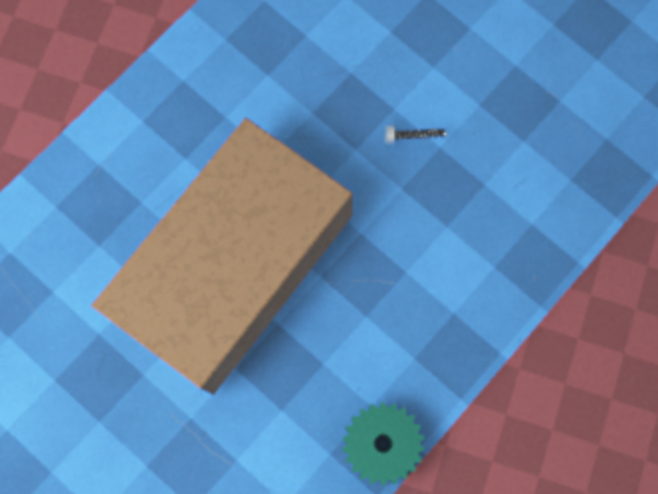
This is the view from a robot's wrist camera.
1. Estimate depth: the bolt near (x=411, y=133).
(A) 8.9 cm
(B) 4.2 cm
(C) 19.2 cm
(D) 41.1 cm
D
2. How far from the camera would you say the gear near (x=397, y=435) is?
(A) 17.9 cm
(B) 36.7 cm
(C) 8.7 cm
B
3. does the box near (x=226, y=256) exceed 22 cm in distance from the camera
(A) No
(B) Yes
B
